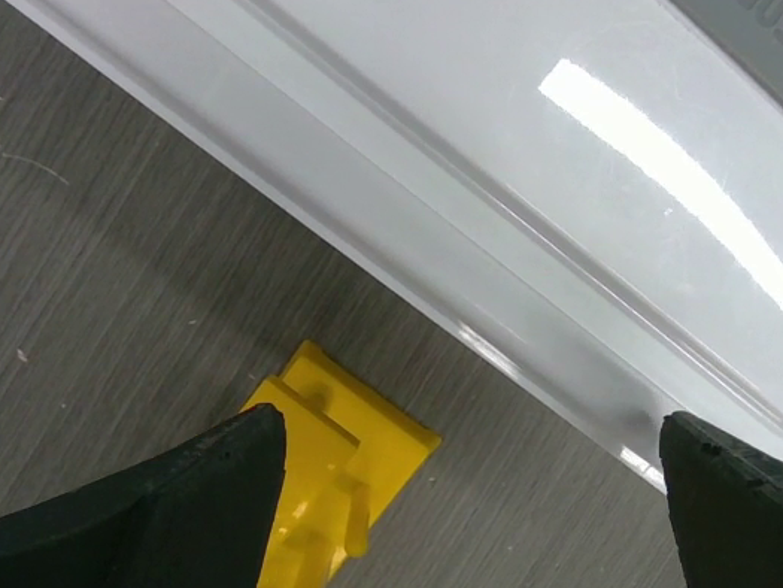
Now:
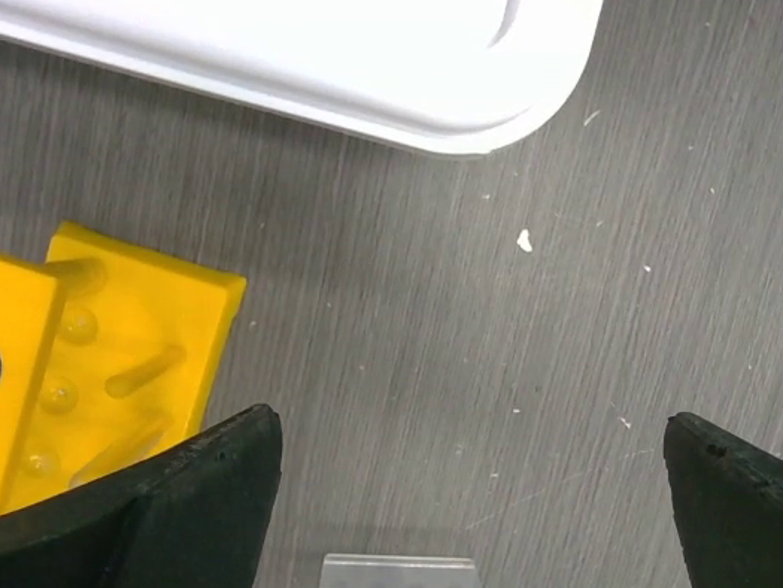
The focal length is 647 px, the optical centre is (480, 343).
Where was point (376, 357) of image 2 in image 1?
[526, 542]
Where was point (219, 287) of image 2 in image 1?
[419, 443]
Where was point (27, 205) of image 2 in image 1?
[282, 316]
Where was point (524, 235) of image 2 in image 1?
hidden
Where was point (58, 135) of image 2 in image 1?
[333, 267]
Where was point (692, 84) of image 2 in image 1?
out of view
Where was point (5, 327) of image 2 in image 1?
[296, 475]
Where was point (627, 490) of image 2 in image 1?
out of view
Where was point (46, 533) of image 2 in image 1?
on the gripper
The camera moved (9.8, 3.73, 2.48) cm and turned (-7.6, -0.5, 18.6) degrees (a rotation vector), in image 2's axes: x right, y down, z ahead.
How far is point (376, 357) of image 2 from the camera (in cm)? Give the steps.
Match in image 1: (526, 542)
Lens distortion: small
With the camera's turn undone = (526, 542) rotated by (7.6, 0.5, -18.6) degrees = (576, 428)
Shift in x = 576 - 376 = 200 px
Pixels from centre = 576 - 480 = 96 px
Depth = (focal length * move right - pixels from centre * move ahead) / shift = (647 * 9.8 - 96 * 2.48) / 200 = (6340.6 - 238.08) / 200 = 6102.52 / 200 = 30.5 cm
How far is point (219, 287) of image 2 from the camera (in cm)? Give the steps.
Match in image 1: (419, 443)
Lens distortion: small
With the camera's turn undone = (419, 443) rotated by (7.6, 0.5, -18.6) degrees = (446, 371)
Shift in x = 446 - 219 = 227 px
Pixels from centre = 446 - 480 = -34 px
Depth = (focal length * move right - pixels from centre * move ahead) / shift = (647 * 9.8 - (-34) * 2.48) / 227 = (6340.6 - (-84.32)) / 227 = 6424.92 / 227 = 28.3 cm
